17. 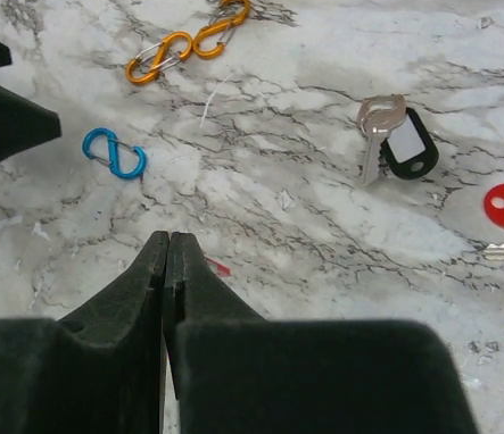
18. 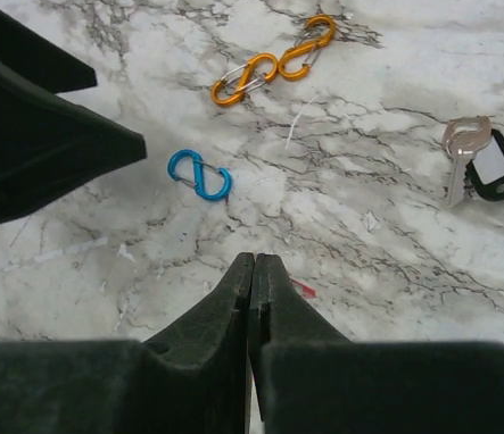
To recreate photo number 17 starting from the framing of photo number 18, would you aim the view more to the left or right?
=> right
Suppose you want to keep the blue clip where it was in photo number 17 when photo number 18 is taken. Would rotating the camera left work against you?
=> yes
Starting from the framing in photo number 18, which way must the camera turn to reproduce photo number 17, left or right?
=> right
